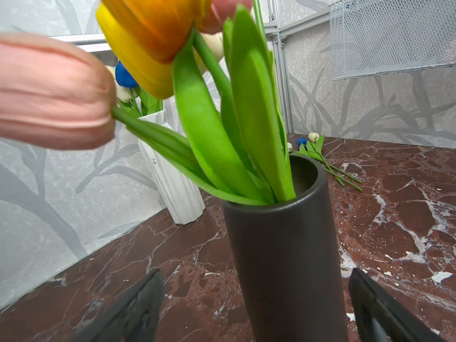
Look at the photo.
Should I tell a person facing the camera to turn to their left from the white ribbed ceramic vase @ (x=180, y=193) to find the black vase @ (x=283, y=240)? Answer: yes
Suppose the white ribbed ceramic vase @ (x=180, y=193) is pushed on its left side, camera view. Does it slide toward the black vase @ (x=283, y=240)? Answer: yes
